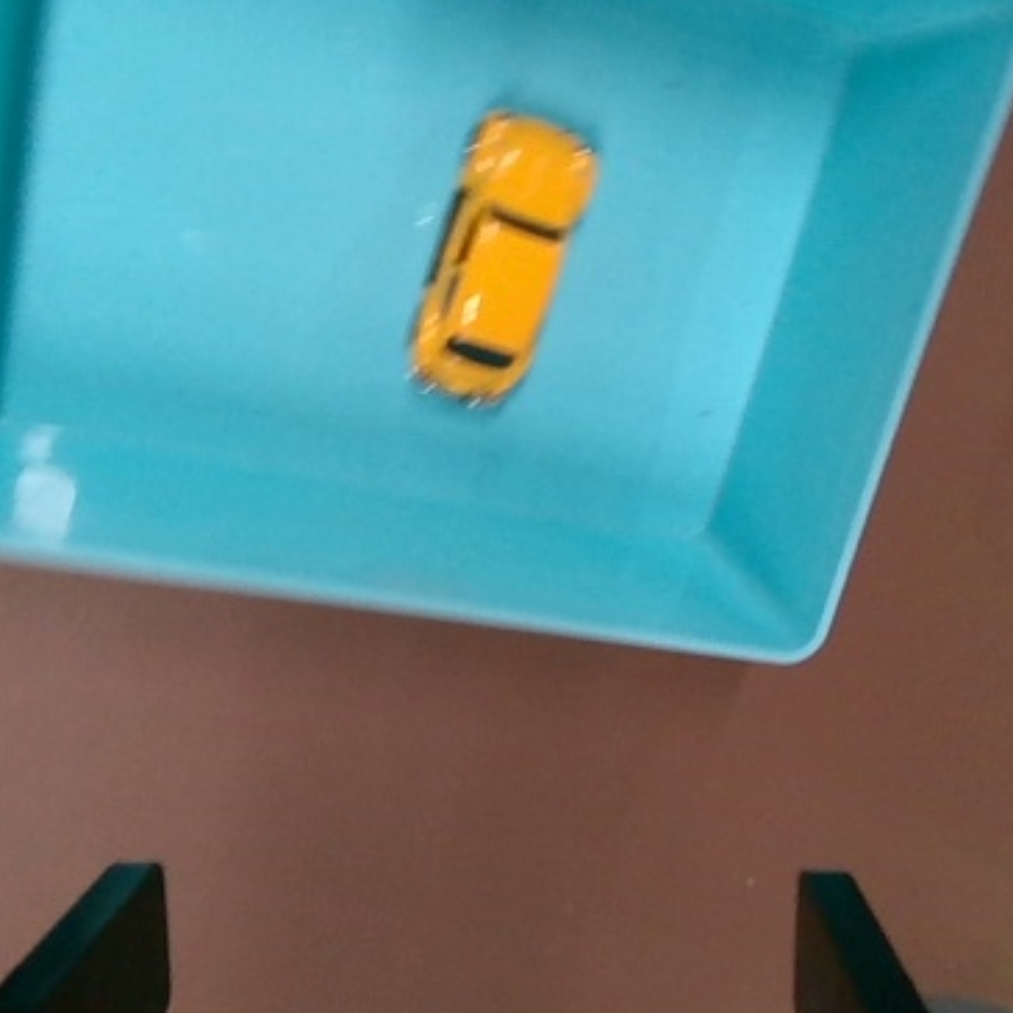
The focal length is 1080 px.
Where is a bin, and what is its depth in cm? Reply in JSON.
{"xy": [895, 364], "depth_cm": 38.1}
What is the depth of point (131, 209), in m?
0.38
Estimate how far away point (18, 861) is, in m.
0.45
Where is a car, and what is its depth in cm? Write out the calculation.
Pixel: (500, 256)
Edge pixels: (451, 394), (548, 122)
Size in the image = √((548 − 451)² + (394 − 122)²) = 289 px
Real size ≈ 10.6 cm
Depth = focal length × real size / size in the image = 1080 × 10.6 / 289 = 39.6 cm
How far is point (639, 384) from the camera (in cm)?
45.1
